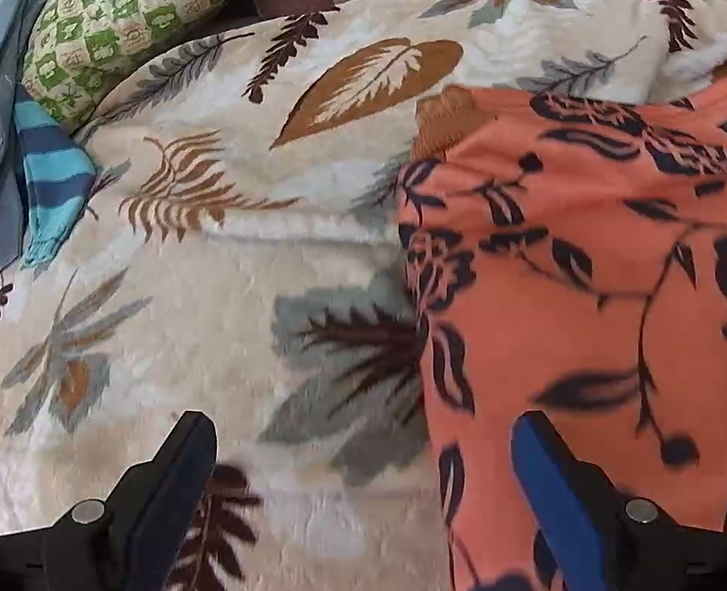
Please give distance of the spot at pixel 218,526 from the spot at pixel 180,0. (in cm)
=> 49.9 cm.
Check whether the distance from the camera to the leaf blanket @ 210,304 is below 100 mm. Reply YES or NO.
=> NO.
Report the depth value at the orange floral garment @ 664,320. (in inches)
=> 5.0 in.
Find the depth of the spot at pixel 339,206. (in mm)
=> 275 mm.
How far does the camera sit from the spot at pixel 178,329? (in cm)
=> 26.4 cm.
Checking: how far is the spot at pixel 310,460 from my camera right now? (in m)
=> 0.195 m.
